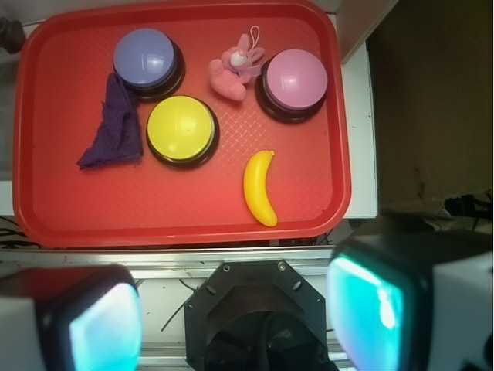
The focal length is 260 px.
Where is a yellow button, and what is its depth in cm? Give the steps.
Position in the image: (181, 129)
Edge pixels: (147, 131), (218, 131)
Size in pixels = 218 - 147 = 71 px
True size ≈ 8.0 cm
Distance from the camera = focal length × true size / size in pixels = 260 × 8.0 / 71 = 29.3 cm
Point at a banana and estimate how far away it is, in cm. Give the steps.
Position in the image: (258, 187)
Edge pixels: (258, 152), (261, 223)
Size in pixels = √((261 - 258)² + (223 - 152)²) = 71 px
True size ≈ 8.2 cm
Distance from the camera = focal length × true size / size in pixels = 260 × 8.2 / 71 = 30.0 cm
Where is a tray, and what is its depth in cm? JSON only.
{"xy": [47, 216], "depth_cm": 30.0}
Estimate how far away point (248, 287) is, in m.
0.258
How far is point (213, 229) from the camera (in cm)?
29.9
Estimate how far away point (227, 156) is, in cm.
31.0
